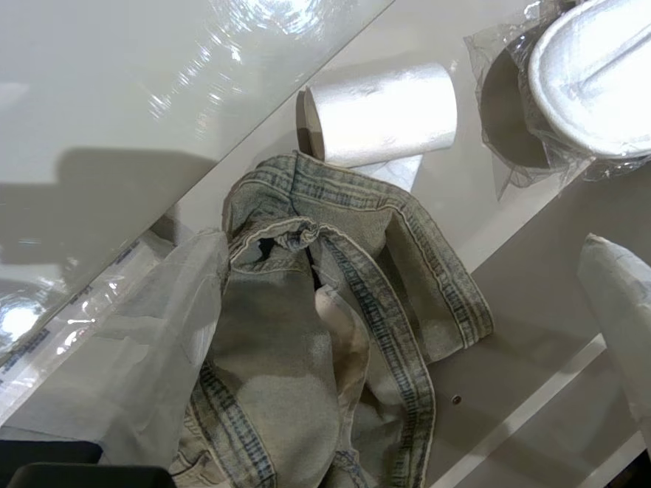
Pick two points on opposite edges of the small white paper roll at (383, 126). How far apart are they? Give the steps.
Actual size ≈ 5.9 cm
Endpoints: (374, 75), (390, 159)
Size in pixels = sqrt((390 - 374)^2 + (159 - 75)^2) = 86 px
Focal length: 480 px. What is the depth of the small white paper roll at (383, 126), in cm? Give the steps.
Distance from the camera = focal length * actual size / size in pixels = 480 * 5.9 / 86 = 32.9 cm
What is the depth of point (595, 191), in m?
0.437
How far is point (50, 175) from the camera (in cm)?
20.1
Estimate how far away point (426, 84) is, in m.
0.338
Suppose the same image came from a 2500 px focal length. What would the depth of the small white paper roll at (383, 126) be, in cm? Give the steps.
Distance from the camera = focal length * actual size / size in pixels = 2500 * 5.9 / 86 = 171.5 cm
